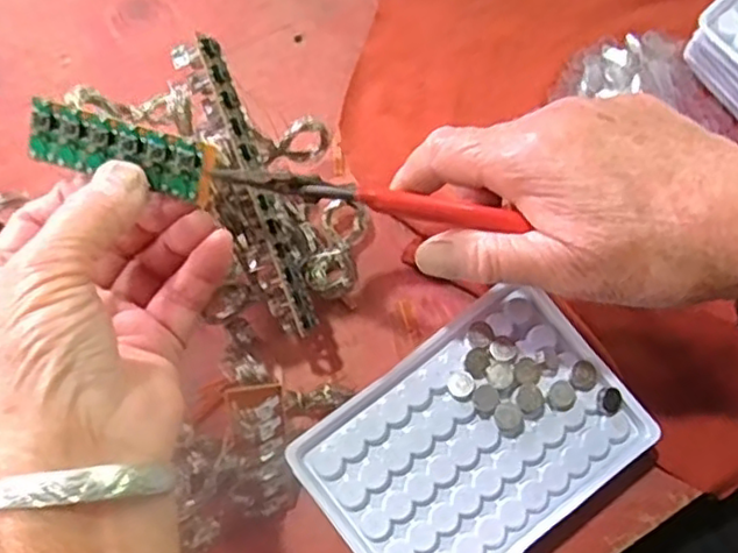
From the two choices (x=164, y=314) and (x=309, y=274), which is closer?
(x=164, y=314)

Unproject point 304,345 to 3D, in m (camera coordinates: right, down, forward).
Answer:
(-0.028, 0.033, 0.339)

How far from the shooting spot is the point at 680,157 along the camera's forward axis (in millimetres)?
244

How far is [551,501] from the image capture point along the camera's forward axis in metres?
0.29

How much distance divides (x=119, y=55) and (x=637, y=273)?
28.1 cm

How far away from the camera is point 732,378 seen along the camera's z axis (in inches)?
12.63

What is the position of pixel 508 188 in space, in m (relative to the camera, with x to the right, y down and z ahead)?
(0.050, -0.030, 0.260)

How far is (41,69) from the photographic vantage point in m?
0.39

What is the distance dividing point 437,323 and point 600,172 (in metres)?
0.12

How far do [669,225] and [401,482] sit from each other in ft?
0.48

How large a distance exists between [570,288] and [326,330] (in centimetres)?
12.9

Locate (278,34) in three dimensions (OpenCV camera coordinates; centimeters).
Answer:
(-4.2, -11.8, 39.1)

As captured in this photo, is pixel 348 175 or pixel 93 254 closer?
pixel 93 254

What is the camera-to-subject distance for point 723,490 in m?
0.31

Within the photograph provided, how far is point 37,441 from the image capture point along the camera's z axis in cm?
20.6

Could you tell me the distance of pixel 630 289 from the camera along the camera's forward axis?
244mm

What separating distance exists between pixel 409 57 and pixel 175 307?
0.18 m

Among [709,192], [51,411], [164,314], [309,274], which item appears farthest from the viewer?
[309,274]

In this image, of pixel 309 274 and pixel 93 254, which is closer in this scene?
pixel 93 254

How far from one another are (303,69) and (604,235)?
20.1 centimetres

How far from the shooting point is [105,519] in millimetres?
213

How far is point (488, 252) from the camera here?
0.26 metres

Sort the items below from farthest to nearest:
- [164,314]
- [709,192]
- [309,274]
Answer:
[309,274], [164,314], [709,192]
